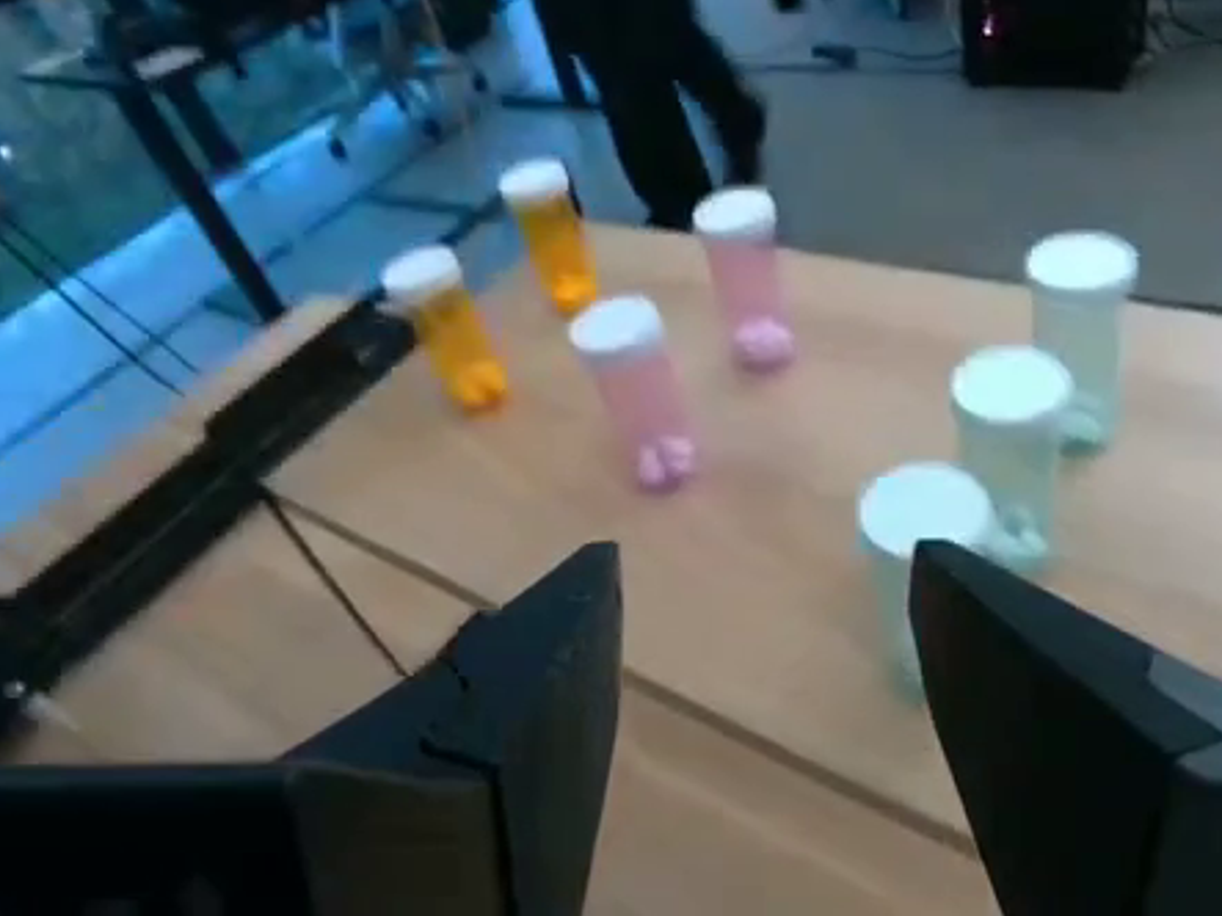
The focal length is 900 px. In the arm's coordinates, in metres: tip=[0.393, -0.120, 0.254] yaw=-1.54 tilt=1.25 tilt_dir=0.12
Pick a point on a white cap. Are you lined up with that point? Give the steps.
White cap: pixel (928, 503)
Where the gripper would land if lowered vertically: below the image
Error right in the image ≈ 0.023 m
Error up in the image ≈ 0.057 m
Image right, in the arm's axes = (cos(yaw), sin(yaw)) = (cos(-1.54), sin(-1.54)) = (0.031, -1.000)
Image up, in the arm's axes = (-sin(yaw), cos(yaw)) = (1.000, 0.031)
Move = error right · image right + error up · image up = 0.023 · (0.031, -1.000) + 0.057 · (1.000, 0.031) = (0.058, -0.021) m
Goal = tip + move = (0.393, -0.120) + (0.058, -0.021) = (0.451, -0.141) m
Length of the move = √(0.058² + (-0.021)²) = 0.062 m
Lined up (within 0.02 m)? 0.062 ≥ 0.02, so no
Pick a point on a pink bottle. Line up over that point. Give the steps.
Pink bottle: pixel (613, 329)
Where the gripper would land if lowered vertically: below the image
Error right in the image ≈ -0.049 m
Error up in the image ≈ 0.142 m
Image right, in the arm's axes = (cos(yaw), sin(yaw)) = (cos(-1.54), sin(-1.54)) = (0.031, -1.000)
Image up, in the arm's axes = (-sin(yaw), cos(yaw)) = (1.000, 0.031)
Move = error right · image right + error up · image up = -0.049 · (0.031, -1.000) + 0.142 · (1.000, 0.031) = (0.140, 0.053) m
Goal = tip + move = (0.393, -0.120) + (0.140, 0.053) = (0.533, -0.067) m
Length of the move = √(0.140² + 0.053²) = 0.150 m
Lined up before the move (within 0.02 m)? 0.150 ≥ 0.02, so no
